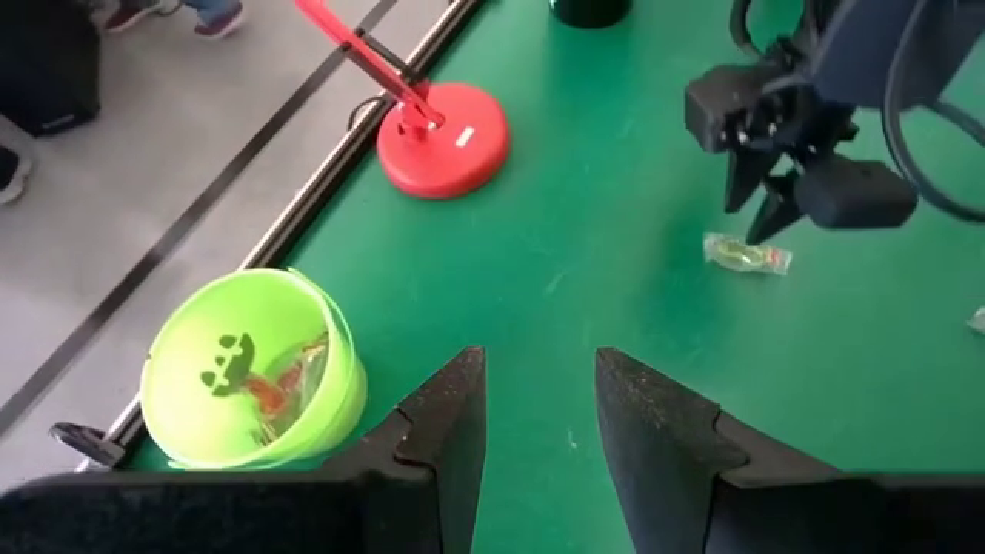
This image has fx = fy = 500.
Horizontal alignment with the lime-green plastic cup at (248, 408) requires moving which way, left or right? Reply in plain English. Left, judging by the image.
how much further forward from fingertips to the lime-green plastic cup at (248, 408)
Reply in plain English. Still 277 mm.
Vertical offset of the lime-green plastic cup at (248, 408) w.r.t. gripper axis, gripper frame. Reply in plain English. 200 mm down in the wrist view.
